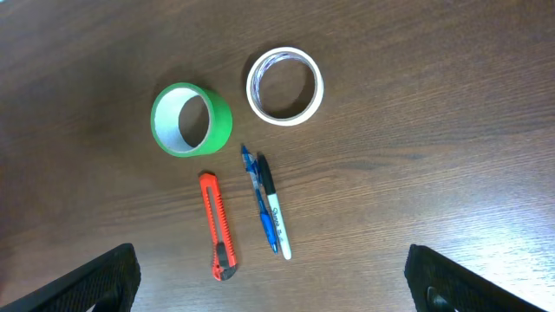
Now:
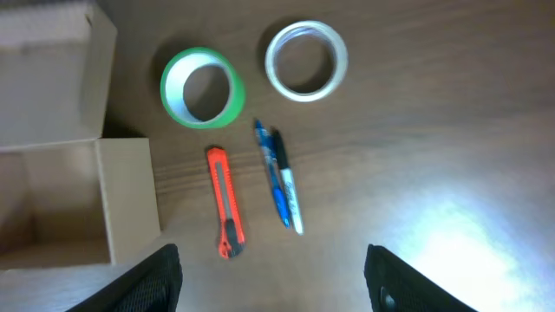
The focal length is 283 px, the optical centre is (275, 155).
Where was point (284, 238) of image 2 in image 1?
[273, 264]
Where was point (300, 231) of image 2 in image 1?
[288, 257]
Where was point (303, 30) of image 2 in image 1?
[280, 56]
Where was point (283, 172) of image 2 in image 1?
[269, 197]
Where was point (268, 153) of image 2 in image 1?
[254, 178]
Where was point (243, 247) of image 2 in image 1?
[234, 270]
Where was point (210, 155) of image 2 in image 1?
[201, 180]
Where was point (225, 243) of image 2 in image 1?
[218, 265]
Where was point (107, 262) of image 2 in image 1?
hidden
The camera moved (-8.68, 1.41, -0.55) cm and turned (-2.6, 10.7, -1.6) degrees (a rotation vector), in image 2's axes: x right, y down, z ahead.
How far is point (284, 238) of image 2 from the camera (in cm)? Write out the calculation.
Match in image 1: (273, 264)
Lens distortion: small
Corrected for the turn = (273, 264) rotated by (2.6, -10.7, 1.6) degrees = (217, 251)
Parallax in x = 217 - 284 = -67 px
Pixels from centre = 217 - 275 = -58 px
Depth = (focal length × move right - pixels from centre × move ahead) / parallax = (283 × (-8.68) - (-58) × (-0.55)) / (-67) = (-2456.44 - 31.9) / (-67) = -2488.34 / (-67) = 37.1 cm
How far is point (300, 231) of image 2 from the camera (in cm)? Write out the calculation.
Match in image 1: (288, 257)
Lens distortion: small
Corrected for the turn = (288, 257) rotated by (2.6, -10.7, 1.6) degrees = (232, 243)
Parallax in x = 232 - 300 = -68 px
Pixels from centre = 232 - 275 = -43 px
Depth = (focal length × move right - pixels from centre × move ahead) / parallax = (283 × (-8.68) - (-43) × (-0.55)) / (-68) = (-2456.44 - 23.65) / (-68) = -2480.09 / (-68) = 36.5 cm
